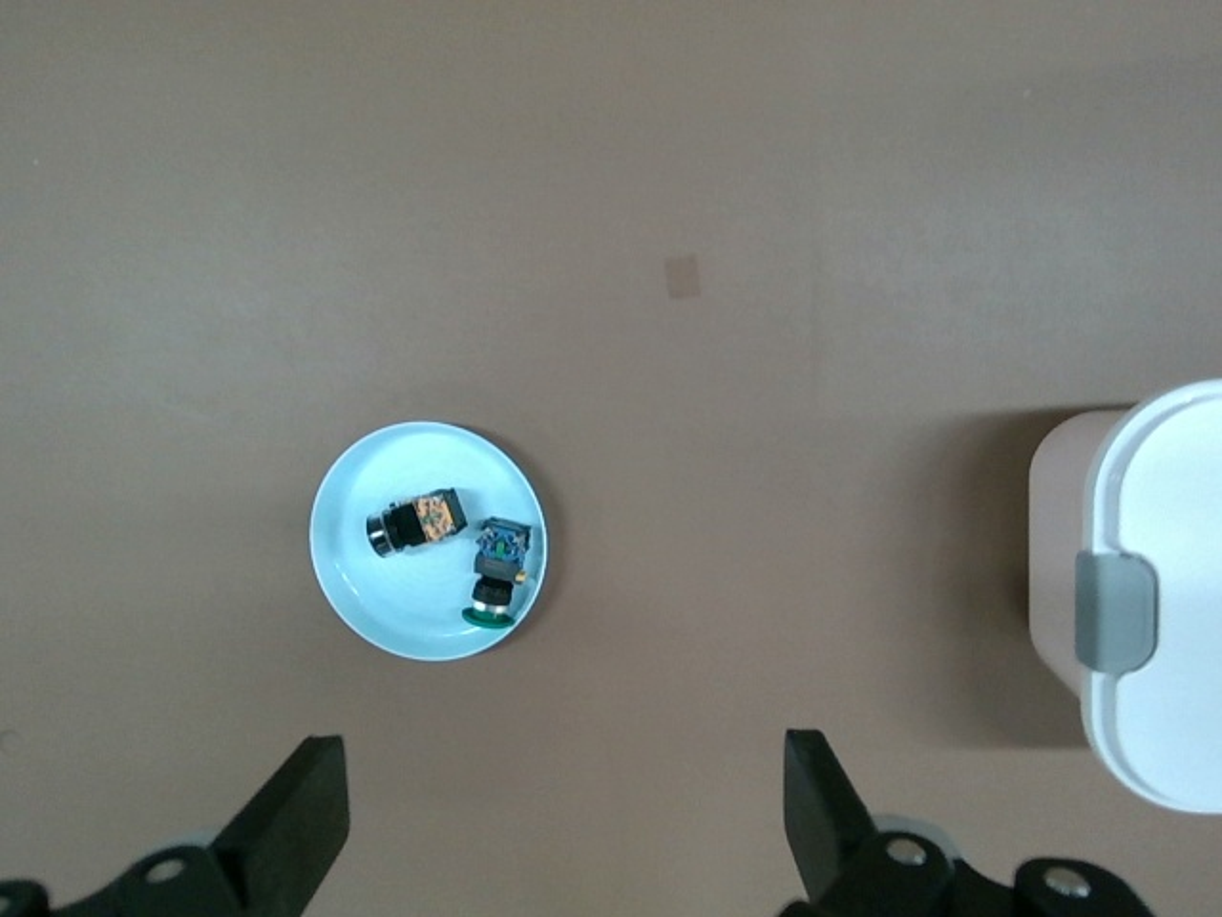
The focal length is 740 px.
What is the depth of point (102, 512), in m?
0.603
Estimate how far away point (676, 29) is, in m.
0.522
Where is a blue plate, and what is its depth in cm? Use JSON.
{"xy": [401, 600], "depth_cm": 58.9}
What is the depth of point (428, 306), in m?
0.560
